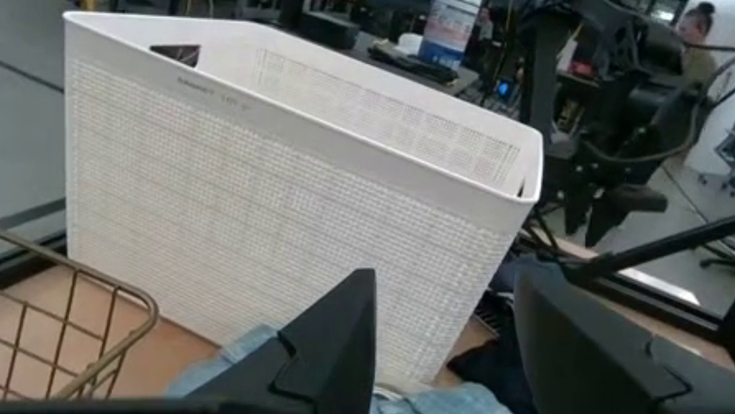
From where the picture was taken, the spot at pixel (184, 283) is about 43.3 centimetres away.
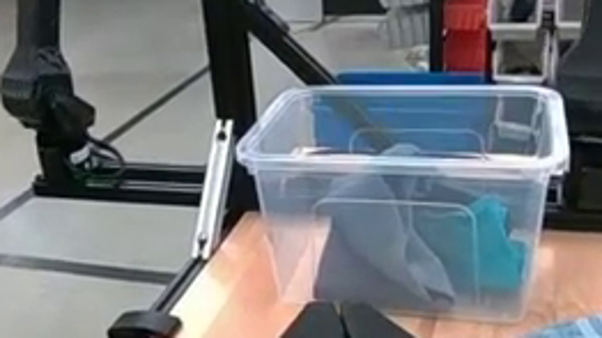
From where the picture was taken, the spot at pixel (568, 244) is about 72.2 centimetres away.
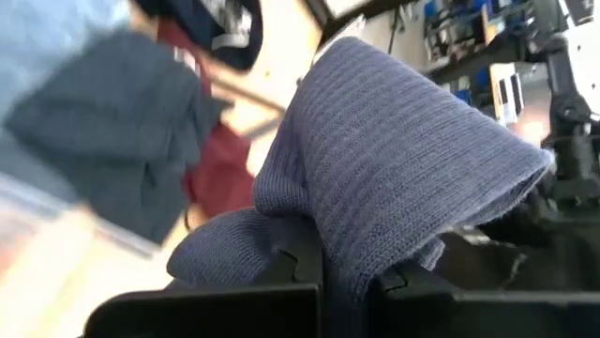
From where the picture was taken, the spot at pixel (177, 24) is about 39.1 centimetres away.
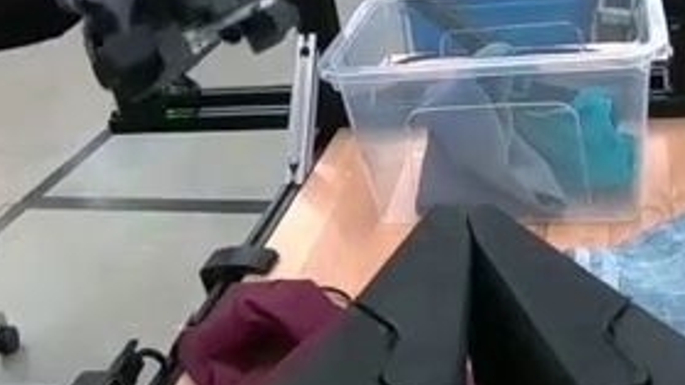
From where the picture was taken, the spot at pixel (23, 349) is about 202.7 centimetres away.
